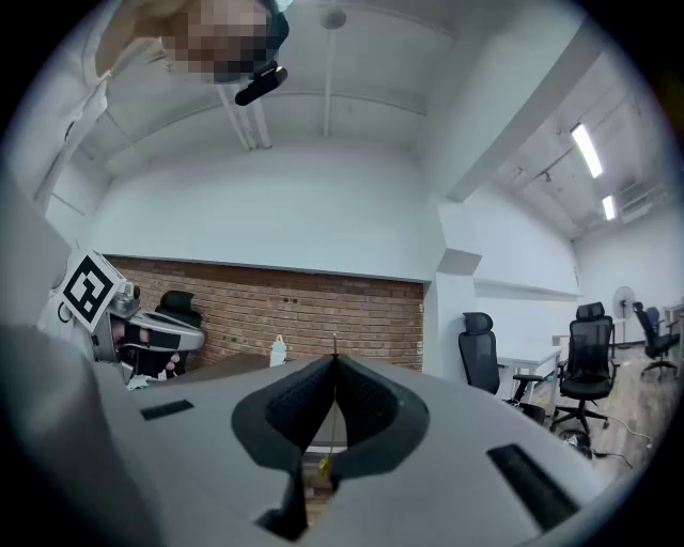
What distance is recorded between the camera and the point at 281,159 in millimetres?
1355

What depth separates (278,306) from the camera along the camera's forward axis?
45.82 inches

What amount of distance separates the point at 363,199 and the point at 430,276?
0.850 metres

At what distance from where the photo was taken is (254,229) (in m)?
1.152

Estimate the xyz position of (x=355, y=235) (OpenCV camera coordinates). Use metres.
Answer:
(0.112, -0.305, 1.218)

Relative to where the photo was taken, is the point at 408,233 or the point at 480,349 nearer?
the point at 480,349

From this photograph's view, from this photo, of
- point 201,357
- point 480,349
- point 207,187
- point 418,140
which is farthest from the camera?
point 418,140

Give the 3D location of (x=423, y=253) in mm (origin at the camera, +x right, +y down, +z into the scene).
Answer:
(688, -178, 1250)

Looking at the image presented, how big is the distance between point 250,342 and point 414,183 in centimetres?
206.5

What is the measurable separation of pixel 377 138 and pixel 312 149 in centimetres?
79.2

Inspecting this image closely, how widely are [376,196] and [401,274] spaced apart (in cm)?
72.8

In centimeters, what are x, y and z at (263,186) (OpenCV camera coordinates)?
(-68.9, -79.3, 125.7)

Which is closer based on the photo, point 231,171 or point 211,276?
point 211,276

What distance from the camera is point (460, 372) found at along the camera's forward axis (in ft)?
3.119

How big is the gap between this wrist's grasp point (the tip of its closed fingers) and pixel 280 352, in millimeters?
842

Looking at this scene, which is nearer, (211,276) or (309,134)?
(211,276)

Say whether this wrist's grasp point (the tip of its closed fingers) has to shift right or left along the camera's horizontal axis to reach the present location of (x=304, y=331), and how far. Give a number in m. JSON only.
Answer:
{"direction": "left", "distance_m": 0.263}

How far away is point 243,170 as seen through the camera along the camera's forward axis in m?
1.283

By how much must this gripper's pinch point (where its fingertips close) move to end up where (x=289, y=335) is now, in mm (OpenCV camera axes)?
(-373, 395, 1011)

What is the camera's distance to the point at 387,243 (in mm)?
1232

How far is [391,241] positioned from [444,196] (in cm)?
64.3

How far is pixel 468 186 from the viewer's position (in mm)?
1004

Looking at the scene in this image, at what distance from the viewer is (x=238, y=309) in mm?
1123

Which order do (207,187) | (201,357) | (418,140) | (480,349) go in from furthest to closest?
(418,140) → (207,187) → (201,357) → (480,349)

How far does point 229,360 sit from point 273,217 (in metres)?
1.067

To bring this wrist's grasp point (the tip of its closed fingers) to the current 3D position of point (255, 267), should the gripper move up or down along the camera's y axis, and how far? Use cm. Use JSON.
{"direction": "up", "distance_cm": 11.4}

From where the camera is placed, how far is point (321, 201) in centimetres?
126.6
